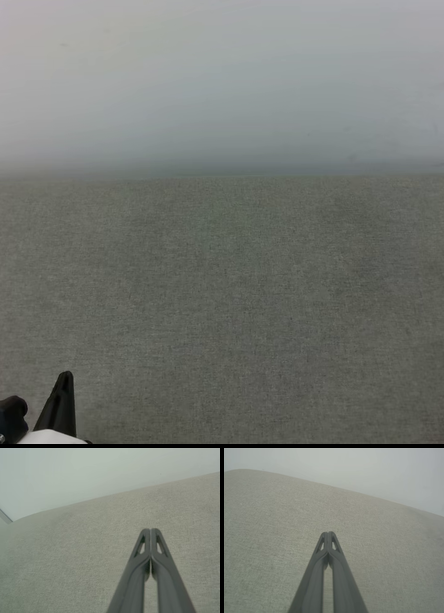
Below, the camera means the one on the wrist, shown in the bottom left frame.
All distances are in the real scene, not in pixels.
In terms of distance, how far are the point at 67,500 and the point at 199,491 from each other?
70.1cm

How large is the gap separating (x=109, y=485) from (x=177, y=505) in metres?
0.476

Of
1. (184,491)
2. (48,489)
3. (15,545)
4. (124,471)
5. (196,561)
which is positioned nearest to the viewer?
(196,561)

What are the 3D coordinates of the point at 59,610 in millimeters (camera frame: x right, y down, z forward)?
(-78, 126, 278)

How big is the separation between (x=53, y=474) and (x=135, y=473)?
39.5 cm

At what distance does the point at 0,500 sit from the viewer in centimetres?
106.5

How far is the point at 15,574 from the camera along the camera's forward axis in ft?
1.311

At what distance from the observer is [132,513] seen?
1.267 ft

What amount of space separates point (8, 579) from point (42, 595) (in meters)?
0.126

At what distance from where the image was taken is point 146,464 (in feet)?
2.083

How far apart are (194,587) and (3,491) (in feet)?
3.617

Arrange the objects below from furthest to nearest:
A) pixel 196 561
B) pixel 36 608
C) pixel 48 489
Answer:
1. pixel 48 489
2. pixel 36 608
3. pixel 196 561

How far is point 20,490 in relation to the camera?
95.6 centimetres

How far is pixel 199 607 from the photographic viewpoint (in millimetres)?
181

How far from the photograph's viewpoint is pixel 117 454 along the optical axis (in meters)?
0.650

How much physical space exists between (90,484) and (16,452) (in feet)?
1.166

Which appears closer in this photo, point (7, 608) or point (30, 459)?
point (7, 608)

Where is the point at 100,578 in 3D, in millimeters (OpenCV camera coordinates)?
(-15, 80, 282)

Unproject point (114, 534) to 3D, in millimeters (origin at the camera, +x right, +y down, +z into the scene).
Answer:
(11, 8, 351)

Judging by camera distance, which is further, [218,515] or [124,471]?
[124,471]

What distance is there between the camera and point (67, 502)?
904 mm

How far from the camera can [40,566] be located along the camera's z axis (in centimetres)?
37.7

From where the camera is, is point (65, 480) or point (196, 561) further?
point (65, 480)
